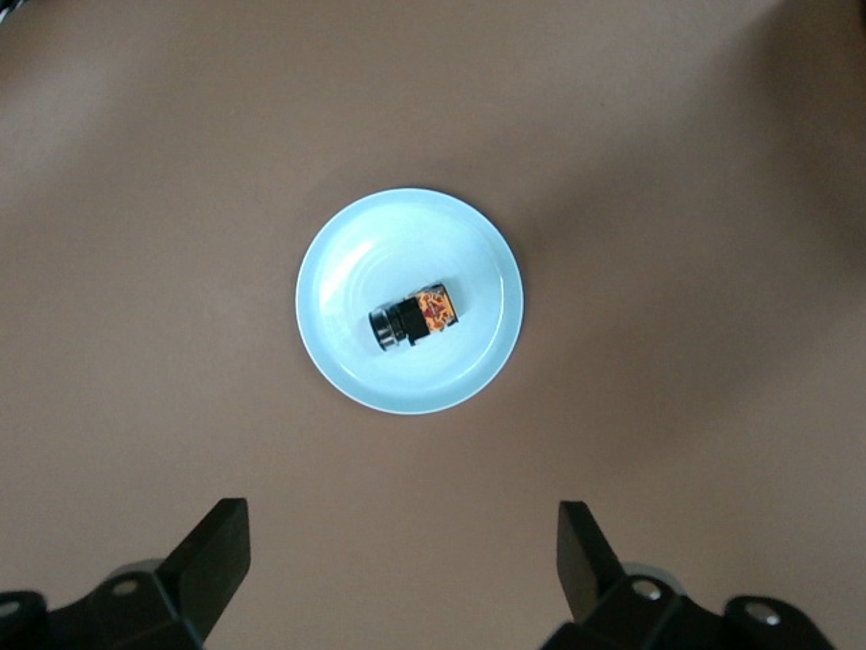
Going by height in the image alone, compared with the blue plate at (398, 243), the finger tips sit lower.
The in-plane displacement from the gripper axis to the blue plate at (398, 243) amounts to 2.2 cm to the left and 11.0 cm up.
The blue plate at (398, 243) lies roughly 29.7 cm from the fingertips.
